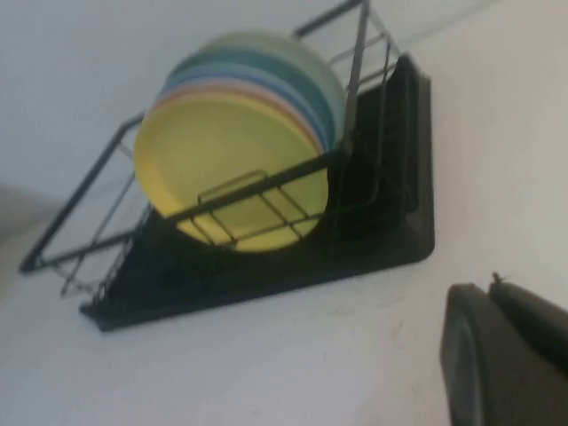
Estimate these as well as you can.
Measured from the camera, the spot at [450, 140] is 20.4 in away.
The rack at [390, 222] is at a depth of 16.7 in.
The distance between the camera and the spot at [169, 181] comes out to 20.9 in.
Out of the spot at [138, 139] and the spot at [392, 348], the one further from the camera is the spot at [138, 139].
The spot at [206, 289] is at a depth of 21.3 in.
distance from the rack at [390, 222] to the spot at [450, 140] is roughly 5.6 in
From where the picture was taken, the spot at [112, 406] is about 21.2 in away.
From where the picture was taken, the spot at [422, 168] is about 18.9 in away.
